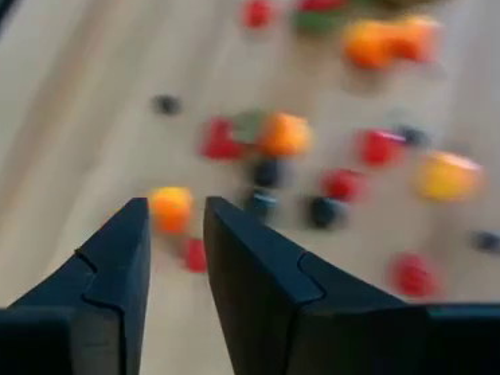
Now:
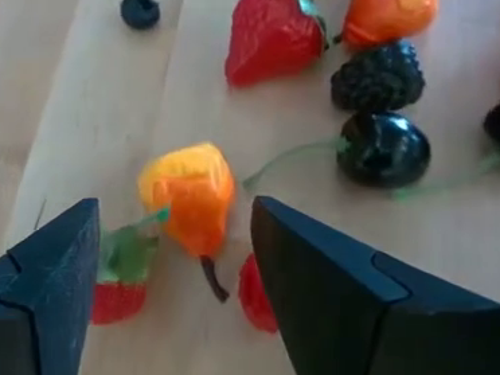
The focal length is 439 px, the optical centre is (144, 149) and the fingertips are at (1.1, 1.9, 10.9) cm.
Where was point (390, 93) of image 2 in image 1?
[270, 182]
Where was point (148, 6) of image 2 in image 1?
[172, 103]
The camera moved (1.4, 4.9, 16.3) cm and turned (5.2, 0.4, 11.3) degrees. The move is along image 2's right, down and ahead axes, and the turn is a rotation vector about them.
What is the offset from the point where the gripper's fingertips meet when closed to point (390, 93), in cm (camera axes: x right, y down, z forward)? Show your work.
Same point in image 1: (270, 182)
Lens distortion: small
Corrected for the turn = (270, 182) rotated by (-5.2, -0.4, -11.3) degrees = (276, 197)
Disparity in x = 276 - 390 = -114 px
Pixels from centre = 276 - 144 = 132 px
Depth = (focal length × move right - pixels from centre × move ahead) / disparity = (439 × 1.4 - 132 × 16.3) / (-114) = (614.6 - 2151.6) / (-114) = -1537 / (-114) = 13.5 cm
Right of the camera = (x - centre x) × depth / focal length = (390 - 144) × 13.5 / 439 = 7.6 cm
Down from the camera = (y - centre y) × depth / focal length = (93 - 149) × 13.5 / 439 = -1.7 cm
From the fingertips = (right, down, depth) - fingertips = (7.6, -1.7, 13.5) - (1.1, 1.9, 10.9) = (6.5, -3.6, 2.6) cm
If I closed now, would that point be between the fingertips? no
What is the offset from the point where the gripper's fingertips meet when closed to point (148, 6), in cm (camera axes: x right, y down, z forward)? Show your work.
Same point in image 1: (172, 103)
Lens distortion: small
Corrected for the turn = (172, 103) rotated by (-5.2, -0.4, -11.3) degrees = (163, 139)
Disparity in y = 139 - 6 = 133 px
Pixels from centre = 139 - 149 = -10 px
Depth = (focal length × move down - pixels from centre × move ahead) / disparity = (439 × 4.9 - (-10) × 16.3) / 133 = (2151.1 - (-163)) / 133 = 2314.1 / 133 = 17.4 cm
Right of the camera = (x - centre x) × depth / focal length = (148 - 144) × 17.4 / 439 = 0.2 cm
Down from the camera = (y - centre y) × depth / focal length = (6 - 149) × 17.4 / 439 = -5.7 cm
From the fingertips = (right, down, depth) - fingertips = (0.2, -5.7, 17.4) - (1.1, 1.9, 10.9) = (-0.9, -7.6, 6.5) cm
If I closed now, would that point be between the fingertips? no
